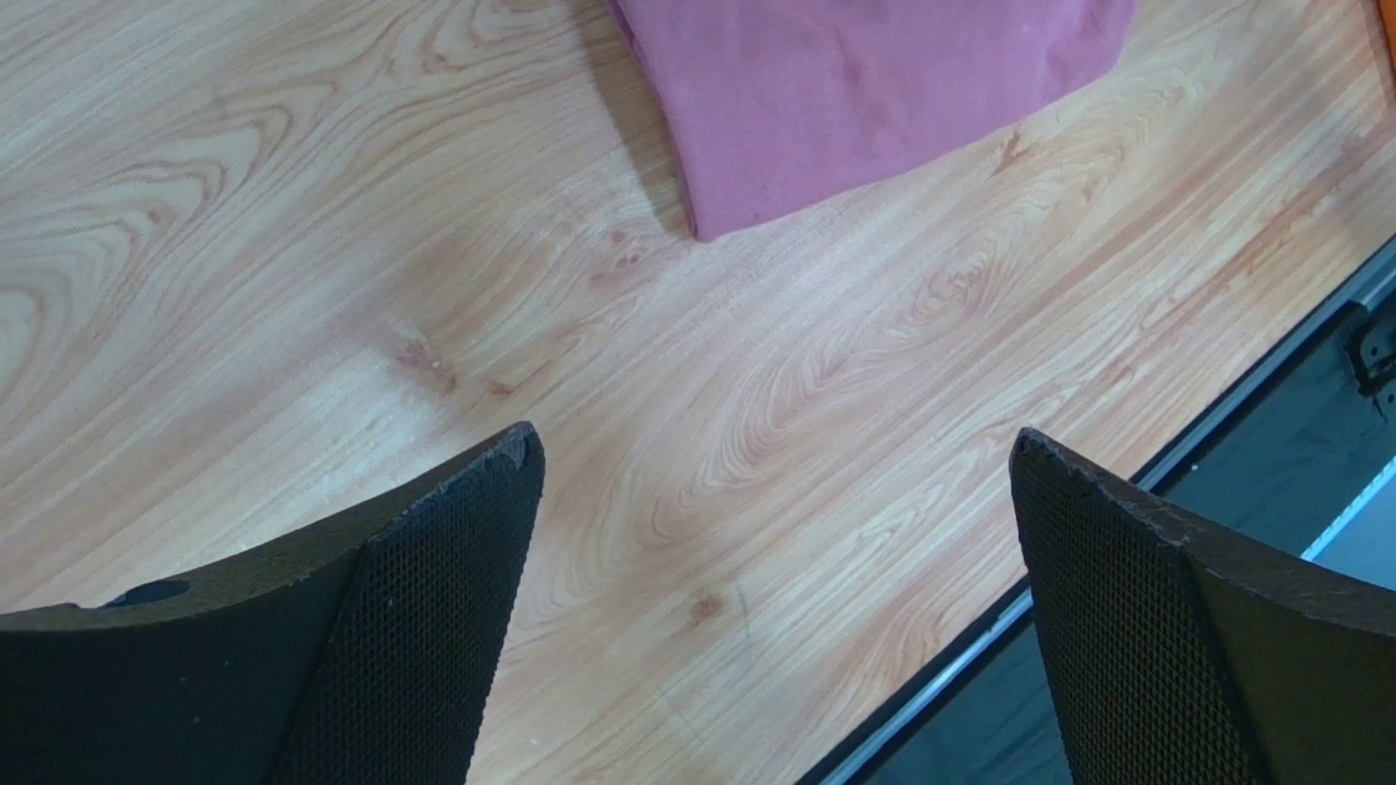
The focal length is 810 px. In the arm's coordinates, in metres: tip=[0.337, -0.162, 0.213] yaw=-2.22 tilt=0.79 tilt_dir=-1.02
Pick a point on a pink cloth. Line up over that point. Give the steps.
Pink cloth: pixel (857, 23)
Spot straight below the gripper: (609, 319)
Error right in the image ≈ 0.110 m
Error up in the image ≈ 0.128 m
Image right, in the arm's axes = (cos(yaw), sin(yaw)) = (cos(-2.22), sin(-2.22)) = (-0.605, -0.797)
Image up, in the arm's axes = (-sin(yaw), cos(yaw)) = (0.797, -0.605)
Move = error right * image right + error up * image up = 0.110 * (-0.605, -0.797) + 0.128 * (0.797, -0.605) = (0.035, -0.165) m
Goal = tip + move = (0.337, -0.162) + (0.035, -0.165) = (0.372, -0.327) m
Length of the move = sqrt(0.035^2 + (-0.165)^2) = 0.169 m
Lined up before moving (within 0.02 m)? 0.169 >= 0.02, so no
